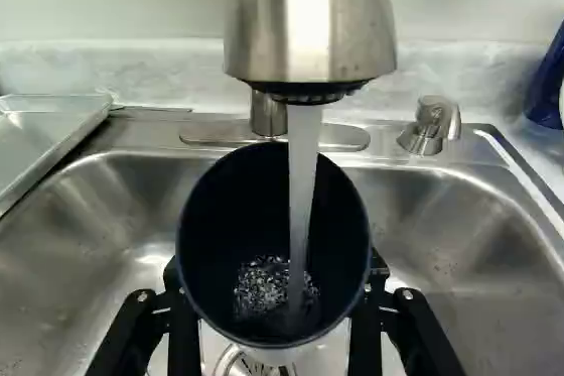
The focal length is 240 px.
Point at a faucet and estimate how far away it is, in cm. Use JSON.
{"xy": [410, 139], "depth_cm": 30.0}
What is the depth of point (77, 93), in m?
0.402
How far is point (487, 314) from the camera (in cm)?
26.0
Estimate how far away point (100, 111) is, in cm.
34.7
